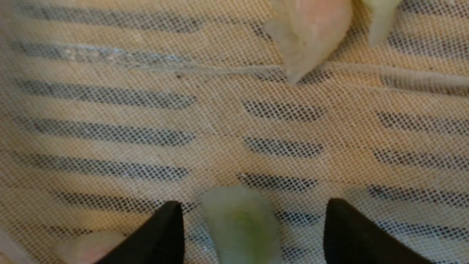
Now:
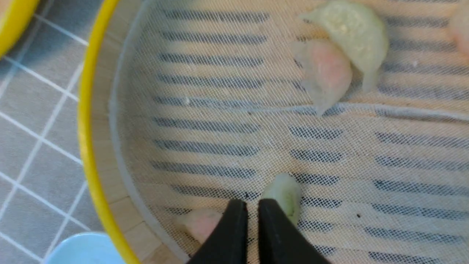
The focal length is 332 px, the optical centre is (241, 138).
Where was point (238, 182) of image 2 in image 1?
[160, 189]
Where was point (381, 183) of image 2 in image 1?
[380, 190]
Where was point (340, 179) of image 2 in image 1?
[318, 184]
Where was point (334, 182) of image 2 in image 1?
[309, 187]
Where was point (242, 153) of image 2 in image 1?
[166, 142]
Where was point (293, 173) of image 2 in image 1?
[247, 174]
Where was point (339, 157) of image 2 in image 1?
[319, 151]
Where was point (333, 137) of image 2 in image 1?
[312, 119]
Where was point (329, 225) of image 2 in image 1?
[298, 251]
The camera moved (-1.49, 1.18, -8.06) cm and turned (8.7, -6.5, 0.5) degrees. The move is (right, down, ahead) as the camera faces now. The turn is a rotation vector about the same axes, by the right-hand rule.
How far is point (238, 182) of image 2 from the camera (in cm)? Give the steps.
Same point in image 1: (160, 189)
Lens distortion: small
Without the rotation = (160, 189) rotated by (-8.7, 6.5, -0.5) degrees = (198, 241)
Disparity in y = 241 - 182 = 59 px
Pixels from centre = 241 - 138 = 103 px
Depth = (focal length * move down - pixels from centre * move ahead) / disparity = (332 * 1.18 - 103 * (-8.06)) / 59 = (391.76 - (-830.18)) / 59 = 1221.94 / 59 = 20.7 cm
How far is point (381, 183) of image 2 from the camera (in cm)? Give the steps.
Same point in image 1: (380, 190)
Lens distortion: small
Without the rotation = (380, 190) rotated by (-8.7, 6.5, -0.5) degrees = (434, 247)
Disparity in y = 247 - 183 = 64 px
Pixels from centre = 247 - 138 = 109 px
Depth = (focal length * move down - pixels from centre * move ahead) / disparity = (332 * 1.18 - 109 * (-8.06)) / 64 = (391.76 - (-878.54)) / 64 = 1270.3 / 64 = 19.8 cm
